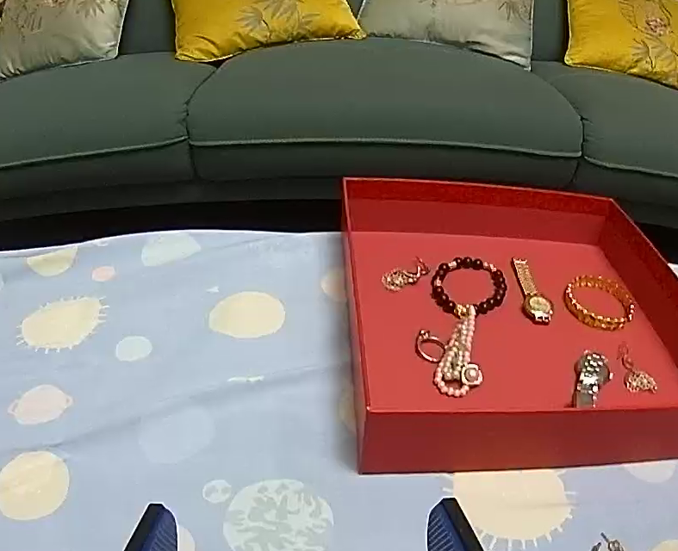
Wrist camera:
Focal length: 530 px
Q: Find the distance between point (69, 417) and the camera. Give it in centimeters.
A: 27.3 centimeters
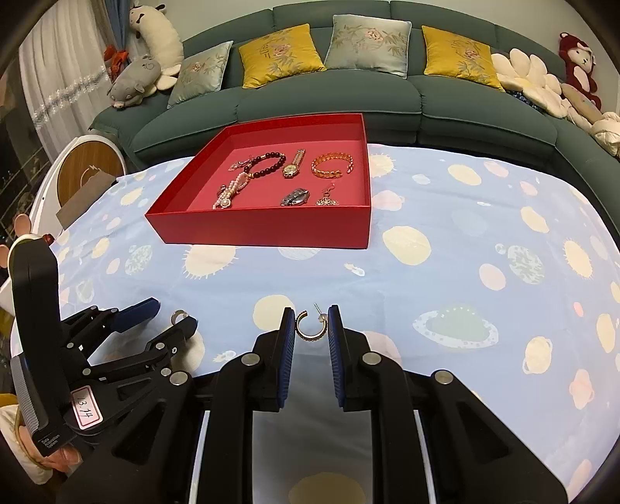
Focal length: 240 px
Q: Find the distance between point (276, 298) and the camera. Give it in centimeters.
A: 19.1 centimeters
